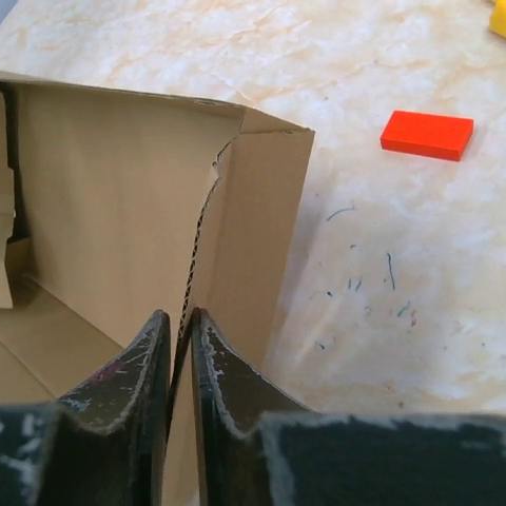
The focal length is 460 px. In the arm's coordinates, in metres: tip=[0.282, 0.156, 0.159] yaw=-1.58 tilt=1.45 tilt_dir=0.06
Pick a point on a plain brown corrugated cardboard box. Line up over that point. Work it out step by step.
Plain brown corrugated cardboard box: pixel (127, 178)
Spot straight below the gripper: (301, 416)
Offset right in the image ≈ -0.067 m
Offset up in the image ≈ 0.128 m
Image right, in the arm's axes = (cos(yaw), sin(yaw)) = (cos(-1.58), sin(-1.58)) = (-0.009, -1.000)
Image up, in the arm's axes = (-sin(yaw), cos(yaw)) = (1.000, -0.009)
Move = offset right · image right + offset up · image up = -0.067 · (-0.009, -1.000) + 0.128 · (1.000, -0.009) = (0.129, 0.066) m
Target = tip + move = (0.282, 0.156) + (0.129, 0.066) = (0.411, 0.222) m
Distance to move = √(0.129² + 0.066²) = 0.145 m
Lined up already (within 0.02 m)? 0.145 ≥ 0.02, so no
